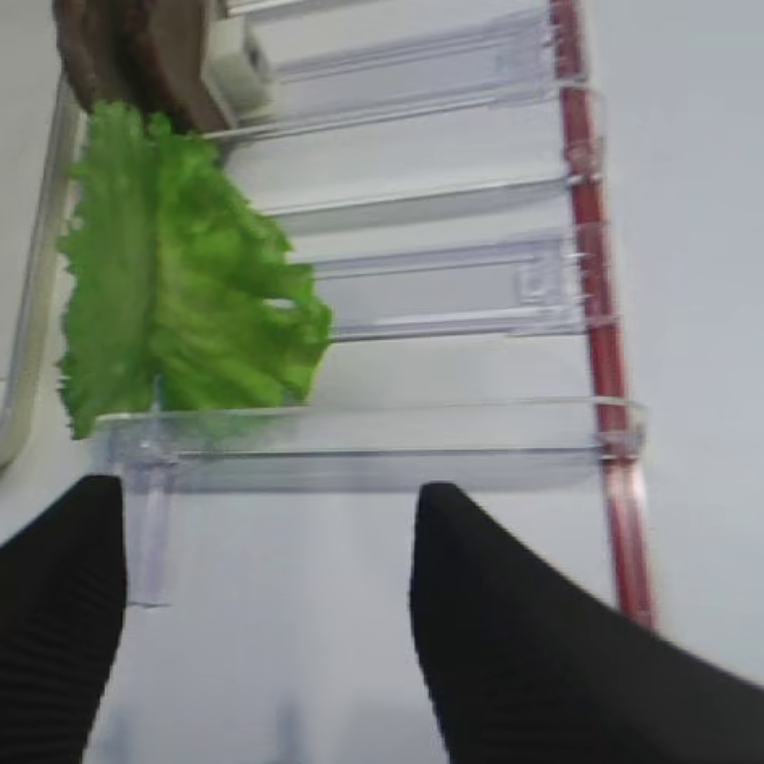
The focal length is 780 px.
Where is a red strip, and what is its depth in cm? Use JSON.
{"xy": [621, 474], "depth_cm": 25.4}
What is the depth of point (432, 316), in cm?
29.4
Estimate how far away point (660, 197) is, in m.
0.284
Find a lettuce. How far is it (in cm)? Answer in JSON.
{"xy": [191, 313], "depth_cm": 26.5}
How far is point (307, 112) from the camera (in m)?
0.347
